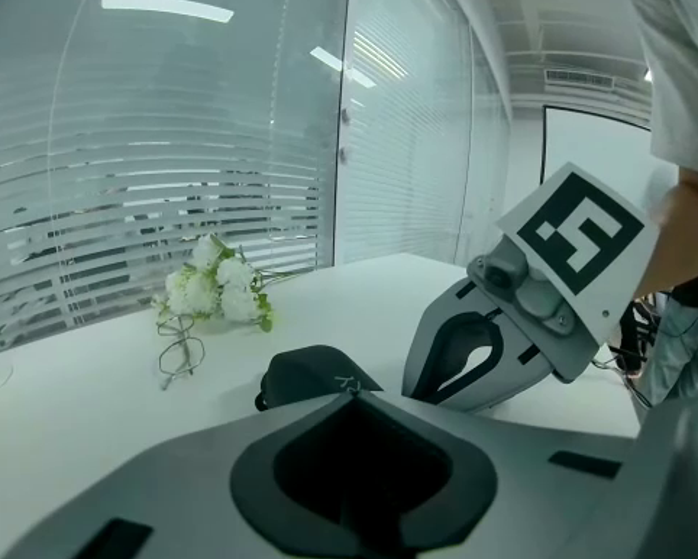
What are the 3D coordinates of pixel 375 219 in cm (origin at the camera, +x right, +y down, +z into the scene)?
(8.4, -19.2, 68.0)

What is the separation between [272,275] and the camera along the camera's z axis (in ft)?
1.452

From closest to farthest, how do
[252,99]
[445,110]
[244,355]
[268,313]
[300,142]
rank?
[244,355], [268,313], [252,99], [300,142], [445,110]

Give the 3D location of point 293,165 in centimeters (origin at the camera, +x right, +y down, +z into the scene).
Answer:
(-11.9, -24.4, 43.6)

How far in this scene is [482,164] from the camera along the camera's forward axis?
1.601 metres

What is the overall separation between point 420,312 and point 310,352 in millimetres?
240

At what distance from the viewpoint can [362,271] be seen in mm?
533

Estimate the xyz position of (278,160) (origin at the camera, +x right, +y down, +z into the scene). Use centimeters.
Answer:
(-14.4, -24.5, 40.9)

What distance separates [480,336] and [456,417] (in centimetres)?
10.0

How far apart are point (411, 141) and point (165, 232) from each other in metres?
0.831

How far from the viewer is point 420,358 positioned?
14.3 cm

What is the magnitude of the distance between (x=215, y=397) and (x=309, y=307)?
192 millimetres

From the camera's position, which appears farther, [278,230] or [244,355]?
[278,230]

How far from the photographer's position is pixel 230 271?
234 millimetres

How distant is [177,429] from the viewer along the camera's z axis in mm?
122

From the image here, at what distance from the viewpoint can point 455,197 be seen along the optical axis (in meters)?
1.198

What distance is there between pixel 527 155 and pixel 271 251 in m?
4.317

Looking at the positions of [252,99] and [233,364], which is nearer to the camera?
[233,364]

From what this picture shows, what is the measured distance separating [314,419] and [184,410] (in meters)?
0.150

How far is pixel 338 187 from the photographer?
53.9 centimetres

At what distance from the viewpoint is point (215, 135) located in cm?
31.0

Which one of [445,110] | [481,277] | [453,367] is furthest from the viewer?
[445,110]

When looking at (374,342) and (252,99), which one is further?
(252,99)
